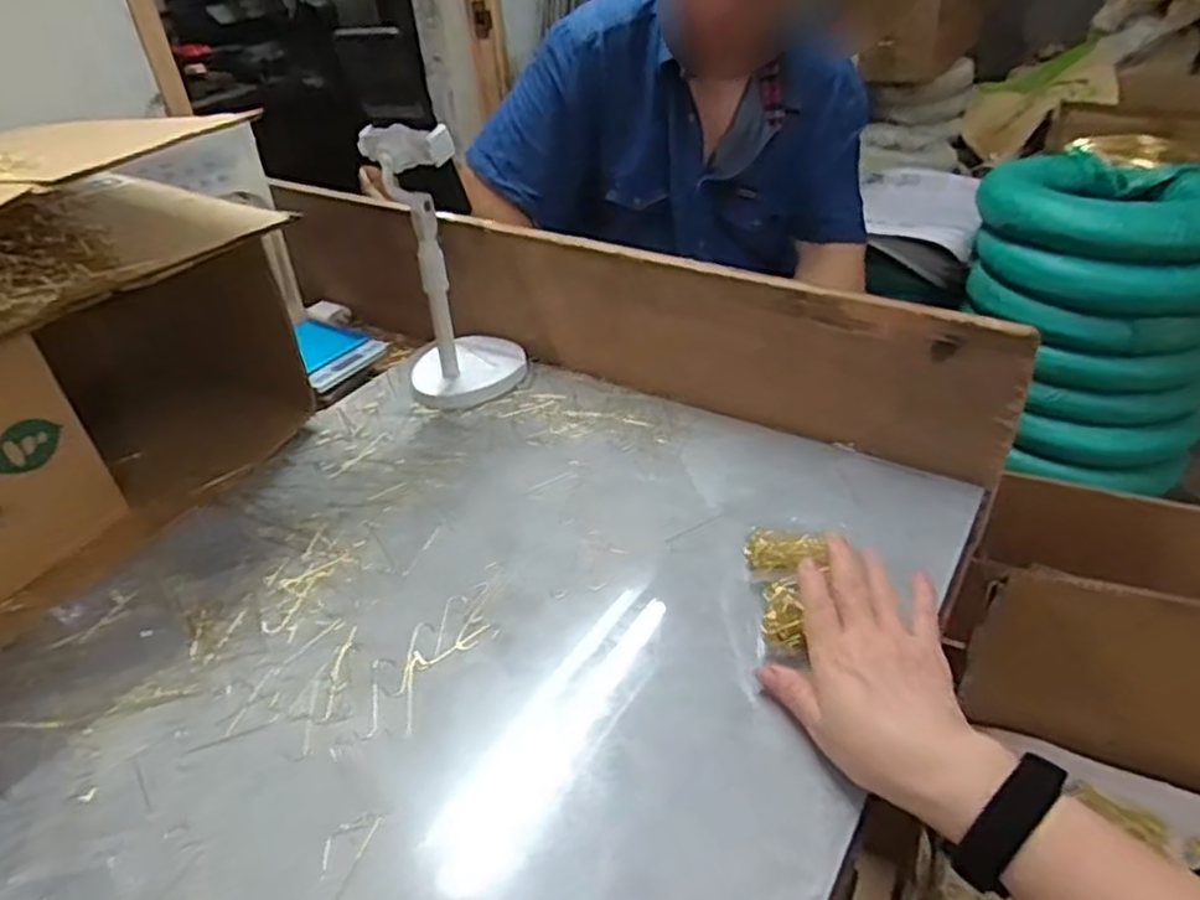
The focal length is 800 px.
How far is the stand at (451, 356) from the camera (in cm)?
77.7
